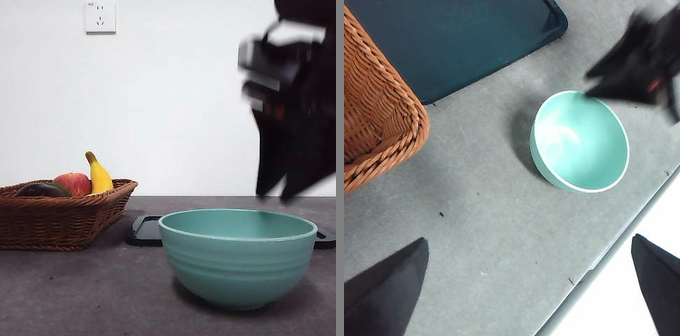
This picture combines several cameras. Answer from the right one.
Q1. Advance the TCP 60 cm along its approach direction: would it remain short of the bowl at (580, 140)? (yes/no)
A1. No

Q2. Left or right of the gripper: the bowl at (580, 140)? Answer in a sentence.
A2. To bring the tool in line with the bowl at (580, 140), nudge it right.

